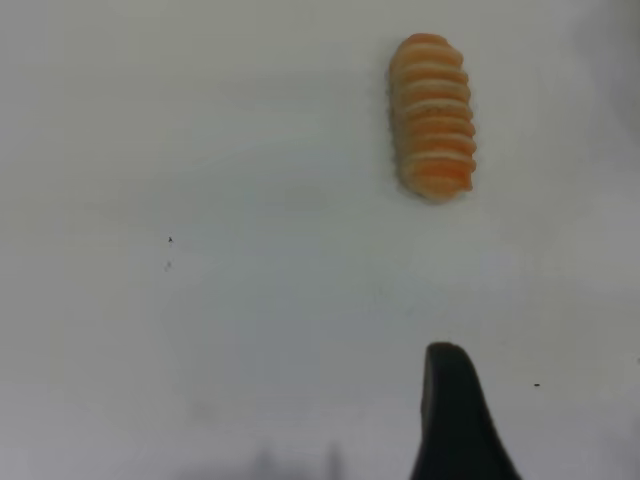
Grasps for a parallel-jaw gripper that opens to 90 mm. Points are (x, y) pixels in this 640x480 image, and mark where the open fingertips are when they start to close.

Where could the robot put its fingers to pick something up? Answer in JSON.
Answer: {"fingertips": [[381, 122], [479, 119]]}

